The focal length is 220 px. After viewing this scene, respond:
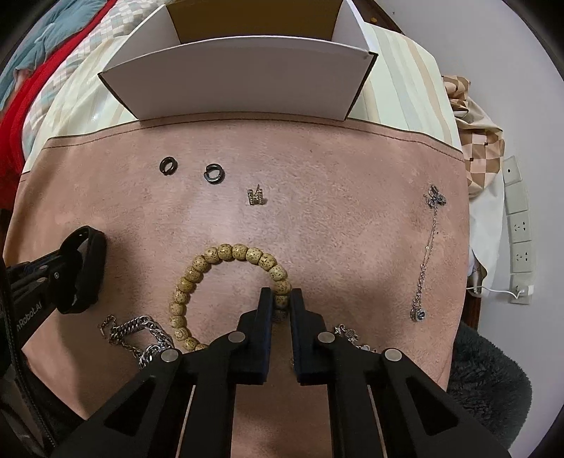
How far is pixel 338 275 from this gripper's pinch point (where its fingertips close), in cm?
3.8

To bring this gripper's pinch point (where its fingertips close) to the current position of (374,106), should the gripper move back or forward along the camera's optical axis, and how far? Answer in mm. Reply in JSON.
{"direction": "forward", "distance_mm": 21}

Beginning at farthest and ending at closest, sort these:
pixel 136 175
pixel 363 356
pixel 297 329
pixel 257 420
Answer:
1. pixel 136 175
2. pixel 257 420
3. pixel 297 329
4. pixel 363 356

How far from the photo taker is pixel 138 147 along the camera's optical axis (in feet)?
0.460

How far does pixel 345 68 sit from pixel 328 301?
0.144 meters

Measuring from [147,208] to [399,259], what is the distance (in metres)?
0.181

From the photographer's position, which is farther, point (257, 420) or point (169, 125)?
point (169, 125)

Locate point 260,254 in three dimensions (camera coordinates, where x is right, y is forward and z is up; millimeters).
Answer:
(-12, 130, -9)

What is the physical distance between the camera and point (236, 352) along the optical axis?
0.074 meters

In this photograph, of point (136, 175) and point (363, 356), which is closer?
point (363, 356)

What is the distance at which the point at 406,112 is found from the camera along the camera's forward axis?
0.151 meters

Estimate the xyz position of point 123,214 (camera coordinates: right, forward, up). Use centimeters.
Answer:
(-11.9, 13.3, 1.9)

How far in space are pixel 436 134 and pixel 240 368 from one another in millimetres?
234

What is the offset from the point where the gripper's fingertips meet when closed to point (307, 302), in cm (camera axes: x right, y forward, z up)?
(1.6, 0.0, -0.2)

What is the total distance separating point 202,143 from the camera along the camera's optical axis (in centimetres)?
14.1

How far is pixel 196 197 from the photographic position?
5.34 inches

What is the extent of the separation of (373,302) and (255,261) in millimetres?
81

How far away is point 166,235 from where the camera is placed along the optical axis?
13.2 cm

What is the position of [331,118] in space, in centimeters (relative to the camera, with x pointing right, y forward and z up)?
(4.0, 14.6, 9.3)

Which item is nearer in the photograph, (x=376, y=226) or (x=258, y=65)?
(x=258, y=65)

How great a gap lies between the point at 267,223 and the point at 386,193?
0.087m

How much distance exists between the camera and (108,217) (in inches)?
5.20

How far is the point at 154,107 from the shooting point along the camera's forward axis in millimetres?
129

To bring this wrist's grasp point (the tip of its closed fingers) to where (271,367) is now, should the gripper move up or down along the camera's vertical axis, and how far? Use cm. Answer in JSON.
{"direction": "down", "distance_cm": 4.7}

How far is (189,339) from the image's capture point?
121 millimetres

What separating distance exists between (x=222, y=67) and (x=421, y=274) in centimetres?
19.4

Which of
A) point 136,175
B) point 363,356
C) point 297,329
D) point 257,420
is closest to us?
point 363,356
